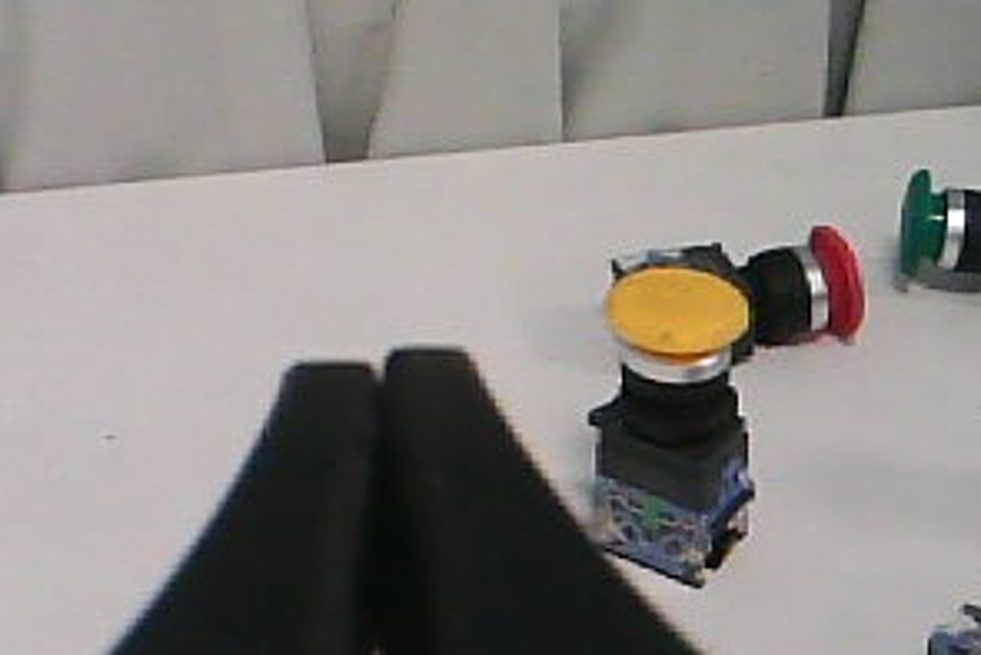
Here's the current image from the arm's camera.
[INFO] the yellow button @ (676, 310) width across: 1.4 inches
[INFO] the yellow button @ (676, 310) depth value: 16.6 inches
